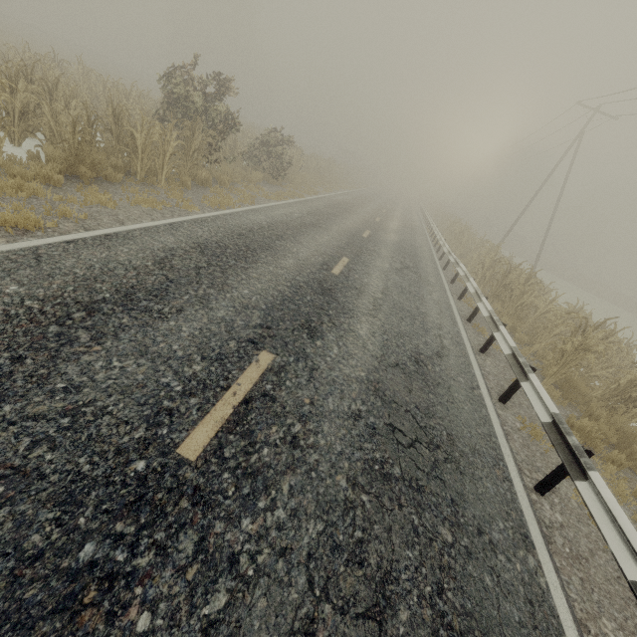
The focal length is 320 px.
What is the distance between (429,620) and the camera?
2340mm

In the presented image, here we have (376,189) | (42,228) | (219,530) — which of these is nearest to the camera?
(219,530)

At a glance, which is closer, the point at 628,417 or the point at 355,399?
the point at 355,399

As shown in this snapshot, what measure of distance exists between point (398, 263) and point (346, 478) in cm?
956

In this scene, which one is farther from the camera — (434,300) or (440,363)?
(434,300)

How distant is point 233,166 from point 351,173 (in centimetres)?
3105

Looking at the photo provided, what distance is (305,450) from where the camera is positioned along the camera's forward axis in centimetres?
312

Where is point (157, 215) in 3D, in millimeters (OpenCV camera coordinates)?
(-3665, -2349, 7262)

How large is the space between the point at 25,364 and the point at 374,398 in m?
3.68

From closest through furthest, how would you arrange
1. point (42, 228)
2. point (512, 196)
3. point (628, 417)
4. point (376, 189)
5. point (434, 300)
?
1. point (42, 228)
2. point (628, 417)
3. point (434, 300)
4. point (376, 189)
5. point (512, 196)

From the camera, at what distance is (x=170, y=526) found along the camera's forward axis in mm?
2164

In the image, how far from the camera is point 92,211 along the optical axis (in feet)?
20.4

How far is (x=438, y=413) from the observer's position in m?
4.63

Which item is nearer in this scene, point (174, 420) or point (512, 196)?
point (174, 420)

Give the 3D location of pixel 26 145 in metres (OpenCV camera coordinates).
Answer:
(-8.09, -4.78, 8.82)

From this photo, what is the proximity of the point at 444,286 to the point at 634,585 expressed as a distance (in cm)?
993

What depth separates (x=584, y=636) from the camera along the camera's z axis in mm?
2898

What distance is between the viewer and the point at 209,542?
2.17 meters

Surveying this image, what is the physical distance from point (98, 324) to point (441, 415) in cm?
454

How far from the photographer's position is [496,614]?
2.59 m

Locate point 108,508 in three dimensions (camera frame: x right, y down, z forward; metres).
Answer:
(-1.39, 1.26, 2.11)
